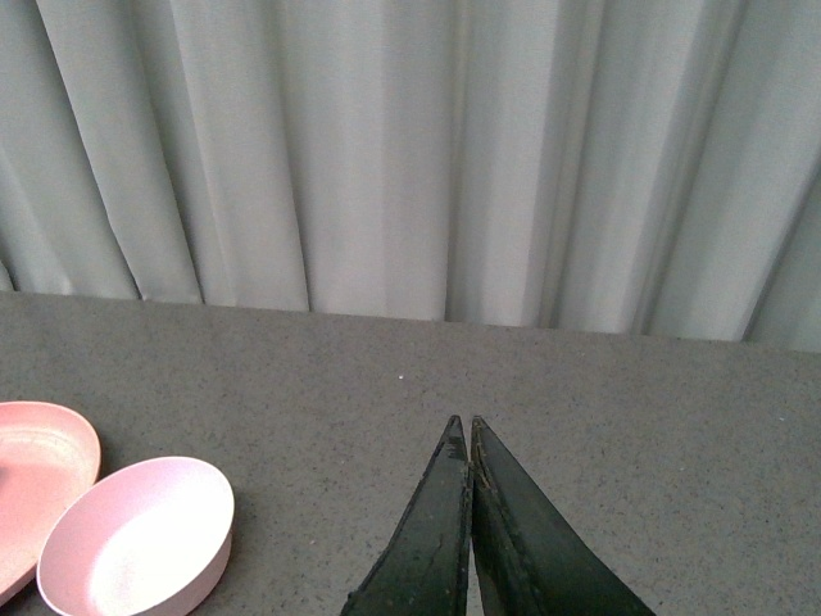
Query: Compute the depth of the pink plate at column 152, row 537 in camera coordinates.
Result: 375 mm
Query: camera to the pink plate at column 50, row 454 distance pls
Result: 445 mm
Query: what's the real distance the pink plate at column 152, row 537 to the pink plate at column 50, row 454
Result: 149 mm
